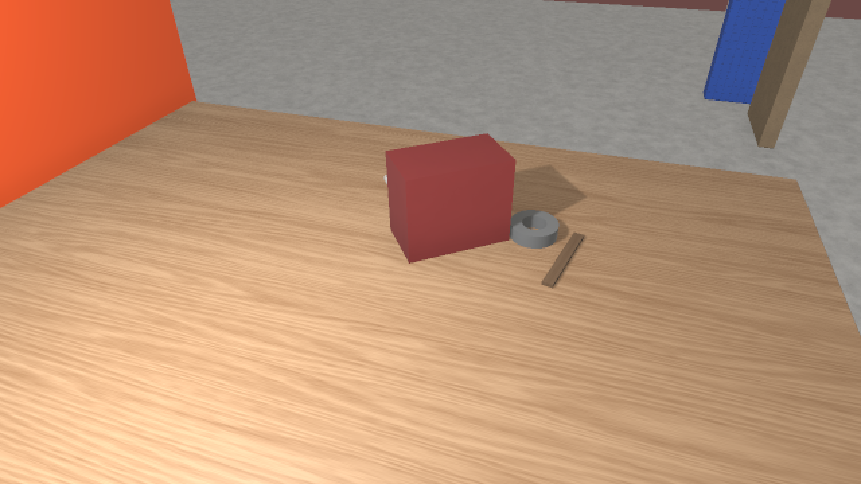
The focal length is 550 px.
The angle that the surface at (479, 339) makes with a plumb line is 90°.
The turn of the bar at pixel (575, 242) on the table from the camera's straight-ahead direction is 31°.
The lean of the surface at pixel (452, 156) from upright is 90°.
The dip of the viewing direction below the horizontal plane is 36°.
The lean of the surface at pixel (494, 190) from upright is 0°.
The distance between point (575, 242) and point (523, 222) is 7cm.
